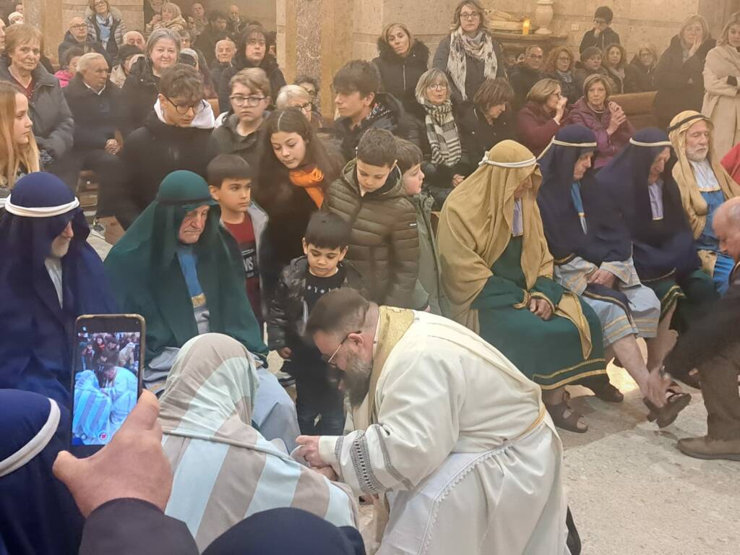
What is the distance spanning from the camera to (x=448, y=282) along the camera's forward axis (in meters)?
5.63

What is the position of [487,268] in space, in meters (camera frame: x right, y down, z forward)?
(0.67, -0.05, 5.63)

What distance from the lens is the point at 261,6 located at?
761 inches

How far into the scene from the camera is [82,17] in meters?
12.1

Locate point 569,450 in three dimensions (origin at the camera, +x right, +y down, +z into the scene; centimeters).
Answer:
(109, 95, 536)

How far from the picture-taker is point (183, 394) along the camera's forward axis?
10.3 ft

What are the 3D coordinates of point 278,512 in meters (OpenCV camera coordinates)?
(-0.16, 0.40, 1.69)

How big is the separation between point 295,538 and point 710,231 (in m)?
5.47

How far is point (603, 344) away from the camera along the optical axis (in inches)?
227

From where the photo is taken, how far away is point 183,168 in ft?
17.9

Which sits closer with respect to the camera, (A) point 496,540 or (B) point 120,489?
(B) point 120,489

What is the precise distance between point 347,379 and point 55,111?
4.57 m

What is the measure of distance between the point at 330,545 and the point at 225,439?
1.38 metres

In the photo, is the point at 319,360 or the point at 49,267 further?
the point at 319,360

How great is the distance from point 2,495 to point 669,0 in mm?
11951

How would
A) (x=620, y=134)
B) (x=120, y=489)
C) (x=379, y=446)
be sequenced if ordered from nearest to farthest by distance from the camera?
1. (x=120, y=489)
2. (x=379, y=446)
3. (x=620, y=134)

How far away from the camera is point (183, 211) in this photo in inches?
176

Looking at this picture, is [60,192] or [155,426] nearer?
[155,426]

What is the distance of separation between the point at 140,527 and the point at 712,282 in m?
5.40

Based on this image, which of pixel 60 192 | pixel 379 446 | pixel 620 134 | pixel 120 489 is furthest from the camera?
pixel 620 134

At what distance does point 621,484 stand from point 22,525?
360 centimetres

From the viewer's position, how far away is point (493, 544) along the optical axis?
11.1 feet

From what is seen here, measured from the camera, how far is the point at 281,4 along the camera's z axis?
37.4ft
